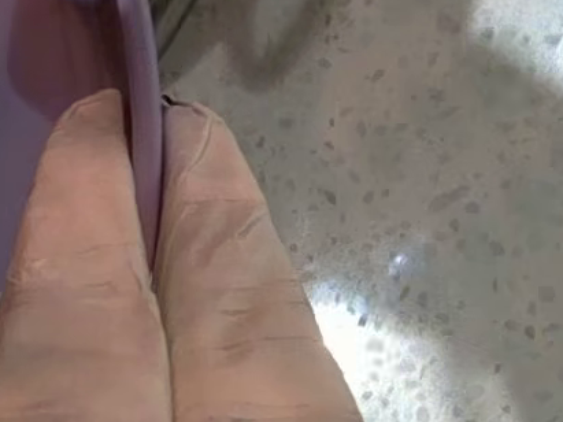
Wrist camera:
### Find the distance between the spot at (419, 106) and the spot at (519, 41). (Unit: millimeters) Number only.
23

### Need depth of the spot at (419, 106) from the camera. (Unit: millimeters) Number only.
199

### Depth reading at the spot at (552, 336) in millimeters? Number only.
212

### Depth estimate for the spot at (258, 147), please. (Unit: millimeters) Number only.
206

